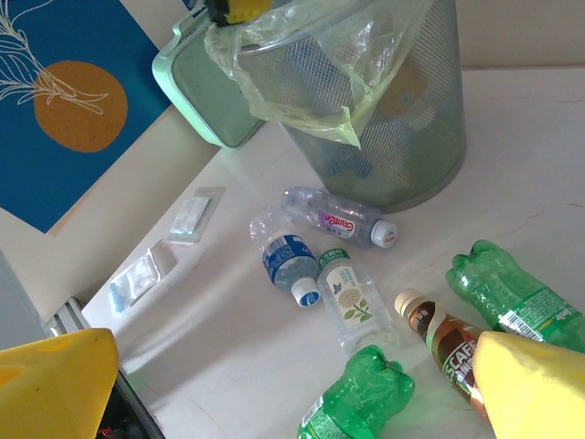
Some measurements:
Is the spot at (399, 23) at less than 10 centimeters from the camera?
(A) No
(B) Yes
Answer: (A) No
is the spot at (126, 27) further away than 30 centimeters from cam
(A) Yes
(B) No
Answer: (A) Yes
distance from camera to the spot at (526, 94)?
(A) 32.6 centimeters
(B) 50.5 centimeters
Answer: (B) 50.5 centimeters
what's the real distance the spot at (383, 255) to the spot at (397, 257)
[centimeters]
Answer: 1.8 centimeters
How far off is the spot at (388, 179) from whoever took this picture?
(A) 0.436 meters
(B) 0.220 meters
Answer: (A) 0.436 meters
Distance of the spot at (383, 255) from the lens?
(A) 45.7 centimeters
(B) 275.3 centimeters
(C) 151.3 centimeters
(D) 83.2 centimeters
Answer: (A) 45.7 centimeters
